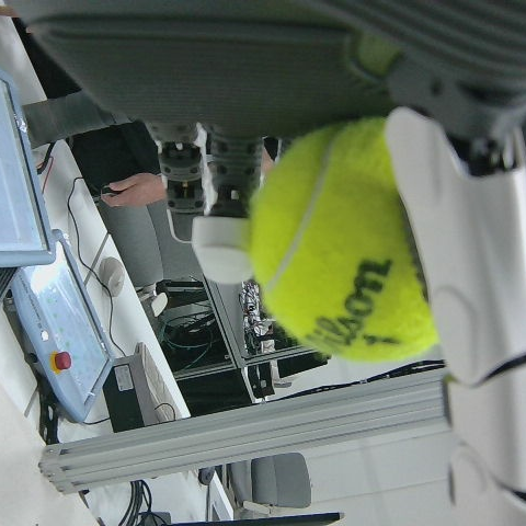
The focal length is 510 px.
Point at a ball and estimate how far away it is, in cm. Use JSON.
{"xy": [336, 271], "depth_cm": 9.5}
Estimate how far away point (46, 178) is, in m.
0.96
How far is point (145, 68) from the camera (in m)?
0.08
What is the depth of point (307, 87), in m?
0.08
